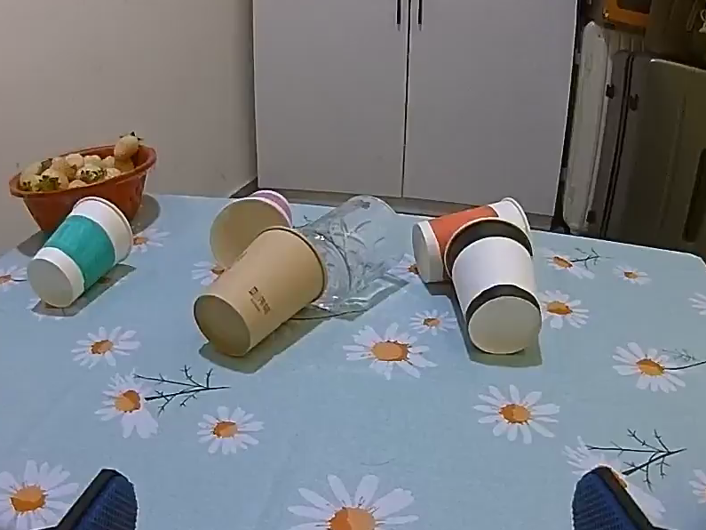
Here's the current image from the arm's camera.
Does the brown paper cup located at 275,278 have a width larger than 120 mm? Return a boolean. False
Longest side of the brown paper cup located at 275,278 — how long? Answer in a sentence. The length of the brown paper cup located at 275,278 is about 101 mm.
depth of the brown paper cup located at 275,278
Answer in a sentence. Measured from the camera, the brown paper cup located at 275,278 is 383 mm away.
